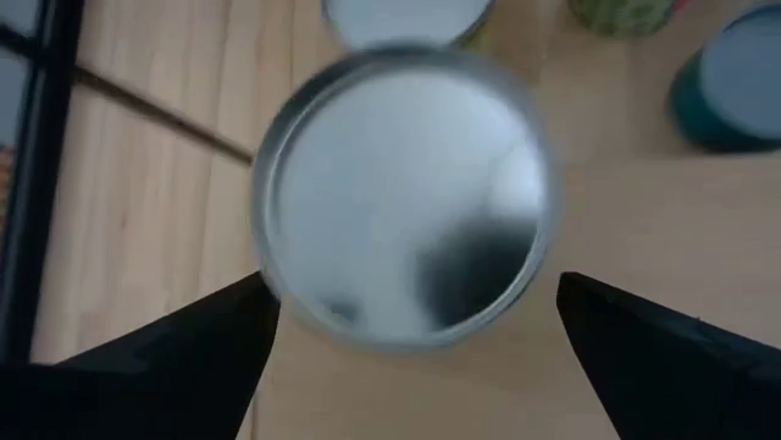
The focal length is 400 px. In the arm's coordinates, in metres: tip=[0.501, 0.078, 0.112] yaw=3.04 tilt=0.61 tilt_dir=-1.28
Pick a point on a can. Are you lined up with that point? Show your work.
Can: at (403, 196)
Where the gripper would land if lowered vertically: (430, 292)
Error right in the image ≈ 0.002 m
Error up in the image ≈ 0.017 m
Image right, in the arm's axes = (cos(yaw), sin(yaw)) = (cos(3.04), sin(3.04)) = (-0.995, 0.101)
Image up, in the arm's axes = (-sin(yaw), cos(yaw)) = (-0.101, -0.995)
Move = error right * image right + error up * image up = 0.002 * (-0.995, 0.101) + 0.017 * (-0.101, -0.995) = (-0.004, -0.017) m
New position = tip + move = (0.501, 0.078) + (-0.004, -0.017) = (0.497, 0.061) m
Distance to move = sqrt((-0.004)^2 + (-0.017)^2) = 0.017 m
Lined up (within 0.02 m)? 0.017 < 0.02, so yes
